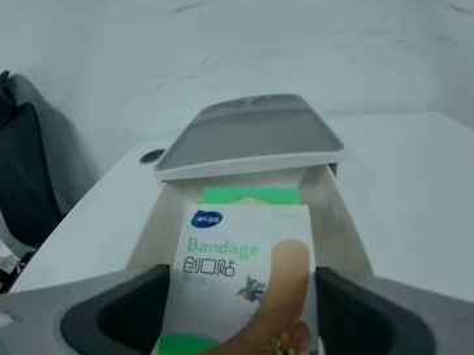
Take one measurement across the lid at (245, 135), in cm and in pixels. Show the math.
Real size ≈ 19.4 cm
Endpoints: (174, 143), (327, 126)
Size in pixels = √((327 − 174)² + (143 − 126)²) = 154 px
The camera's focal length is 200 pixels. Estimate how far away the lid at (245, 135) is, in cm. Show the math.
Depth = focal length × real size / size in pixels = 200 × 19.4 / 154 = 25.2 cm
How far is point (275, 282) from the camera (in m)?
0.09
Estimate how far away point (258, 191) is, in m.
0.14
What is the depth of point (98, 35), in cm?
39.6
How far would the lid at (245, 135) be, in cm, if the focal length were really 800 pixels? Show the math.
Depth = focal length × real size / size in pixels = 800 × 19.4 / 154 = 100.8 cm
